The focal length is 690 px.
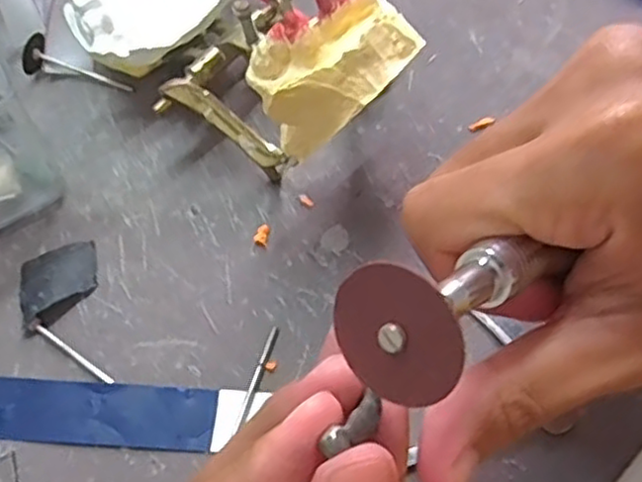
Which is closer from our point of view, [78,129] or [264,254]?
[264,254]

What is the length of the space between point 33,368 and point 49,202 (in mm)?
68

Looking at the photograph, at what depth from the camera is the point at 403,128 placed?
11.05 inches

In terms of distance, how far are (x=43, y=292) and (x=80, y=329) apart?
0.019 m

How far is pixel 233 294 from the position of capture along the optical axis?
0.250 meters

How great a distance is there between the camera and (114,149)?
0.929 ft

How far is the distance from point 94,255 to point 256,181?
6.7 cm

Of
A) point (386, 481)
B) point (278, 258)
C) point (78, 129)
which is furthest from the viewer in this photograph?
point (78, 129)

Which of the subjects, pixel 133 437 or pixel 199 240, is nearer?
pixel 133 437

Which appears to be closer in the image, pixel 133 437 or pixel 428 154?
pixel 133 437

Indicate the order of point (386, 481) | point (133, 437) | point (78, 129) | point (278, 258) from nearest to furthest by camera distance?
point (386, 481)
point (133, 437)
point (278, 258)
point (78, 129)

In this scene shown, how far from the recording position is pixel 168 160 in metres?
0.279

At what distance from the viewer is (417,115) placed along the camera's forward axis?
0.933 ft

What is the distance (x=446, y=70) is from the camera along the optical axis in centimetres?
29.3

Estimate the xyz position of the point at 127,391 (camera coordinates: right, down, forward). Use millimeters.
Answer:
(-66, 51, 233)

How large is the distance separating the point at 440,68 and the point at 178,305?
0.147 metres

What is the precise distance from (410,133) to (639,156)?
6.03 inches

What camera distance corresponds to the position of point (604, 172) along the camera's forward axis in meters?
0.133

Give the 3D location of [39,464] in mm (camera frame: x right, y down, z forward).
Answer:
(-92, 73, 223)

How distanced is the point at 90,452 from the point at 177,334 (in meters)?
0.048

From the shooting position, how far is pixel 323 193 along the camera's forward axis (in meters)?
0.268

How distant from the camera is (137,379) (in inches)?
9.27

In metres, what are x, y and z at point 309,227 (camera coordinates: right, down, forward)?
(-0.004, -0.005, 0.261)
